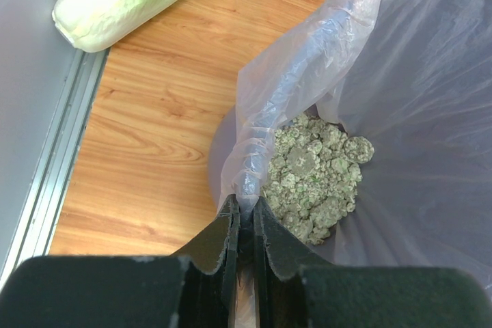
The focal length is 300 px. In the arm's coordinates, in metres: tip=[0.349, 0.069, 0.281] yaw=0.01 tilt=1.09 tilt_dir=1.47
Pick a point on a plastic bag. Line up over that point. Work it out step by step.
Plastic bag: pixel (432, 95)
Where the gripper would land: (206, 215)
Error right in the image ~ 0.190 m
Error up in the image ~ 0.109 m
Image right, in the arm's axes = (cos(yaw), sin(yaw)) = (cos(0.01), sin(0.01)) = (1.000, 0.010)
Image up, in the arm's axes = (-sin(yaw), cos(yaw)) = (-0.010, 1.000)
Move = error right * image right + error up * image up = 0.190 * (1.000, 0.010) + 0.109 * (-0.010, 1.000) = (0.189, 0.111) m
Goal = tip + move = (0.349, 0.069) + (0.189, 0.111) = (0.538, 0.180) m
Distance to move = sqrt(0.189**2 + 0.111**2) = 0.219 m
Lined up before the move (within 0.02 m)? 0.219 >= 0.02, so no
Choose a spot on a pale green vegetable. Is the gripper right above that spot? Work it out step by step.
Pale green vegetable: pixel (94, 22)
Where the gripper would land: (206, 215)
Error right in the image ~ -0.148 m
Error up in the image ~ 0.225 m
Image right, in the arm's axes = (cos(yaw), sin(yaw)) = (cos(0.01), sin(0.01)) = (1.000, 0.010)
Image up, in the arm's axes = (-sin(yaw), cos(yaw)) = (-0.010, 1.000)
Move = error right * image right + error up * image up = -0.148 * (1.000, 0.010) + 0.225 * (-0.010, 1.000) = (-0.150, 0.224) m
Goal = tip + move = (0.349, 0.069) + (-0.150, 0.224) = (0.199, 0.293) m
Distance to move = sqrt((-0.150)**2 + 0.224**2) = 0.270 m
Lined up (within 0.02 m)? 0.270 >= 0.02, so no
